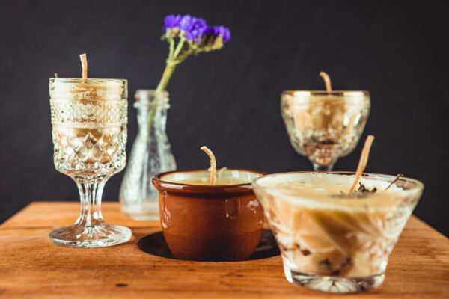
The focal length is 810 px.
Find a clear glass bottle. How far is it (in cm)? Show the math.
Location: (146, 157)
Edge pixels: (138, 218), (155, 93)
Size in pixels = √((155 − 138)² + (218 − 93)²) = 126 px
Real size ≈ 11.7 cm
Depth = focal length × real size ÷ size in pixels = 810 × 11.7 ÷ 126 = 75.2 cm
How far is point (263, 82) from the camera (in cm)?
97.4
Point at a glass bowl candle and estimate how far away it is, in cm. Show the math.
Location: (337, 226)
Edge pixels: (269, 223), (402, 227)
Size in pixels = √((402 − 269)² + (227 − 223)²) = 133 px
Real size ≈ 8.3 cm
Depth = focal length × real size ÷ size in pixels = 810 × 8.3 ÷ 133 = 50.5 cm
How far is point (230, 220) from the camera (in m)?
0.581
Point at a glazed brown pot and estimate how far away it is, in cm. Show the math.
Location: (209, 217)
Edge pixels: (160, 205), (260, 229)
Size in pixels = √((260 − 160)² + (229 − 205)²) = 103 px
Real size ≈ 7.4 cm
Depth = focal length × real size ÷ size in pixels = 810 × 7.4 ÷ 103 = 58.2 cm
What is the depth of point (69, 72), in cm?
95.7
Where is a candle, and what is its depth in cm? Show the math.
Location: (88, 150)
Edge pixels: (84, 54), (91, 246)
Size in pixels = √((91 − 84)² + (246 − 54)²) = 192 px
Real size ≈ 14.8 cm
Depth = focal length × real size ÷ size in pixels = 810 × 14.8 ÷ 192 = 62.4 cm
